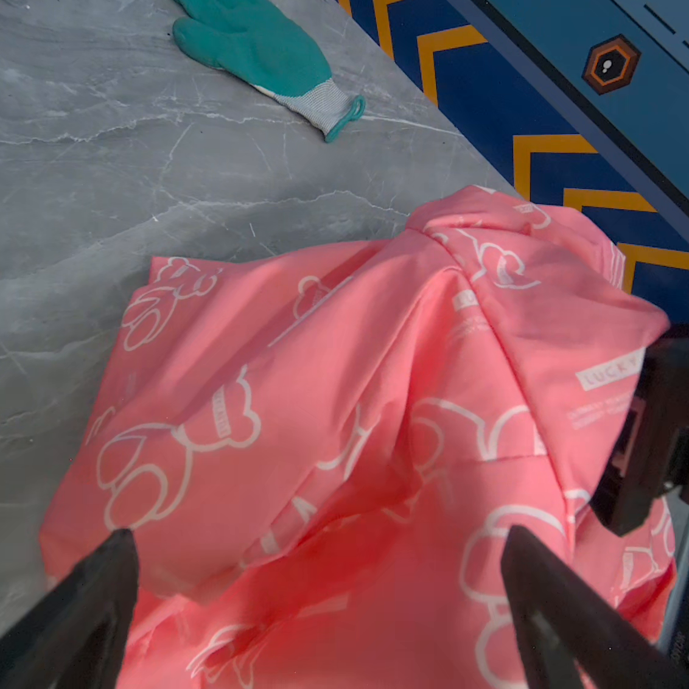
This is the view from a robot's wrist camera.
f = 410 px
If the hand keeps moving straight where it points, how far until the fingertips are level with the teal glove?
About 14.9 in
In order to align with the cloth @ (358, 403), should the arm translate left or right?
Right
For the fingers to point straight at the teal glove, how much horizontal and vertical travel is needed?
Left 2.9 in; up 5.4 in
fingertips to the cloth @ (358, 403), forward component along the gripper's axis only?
About 2.4 in
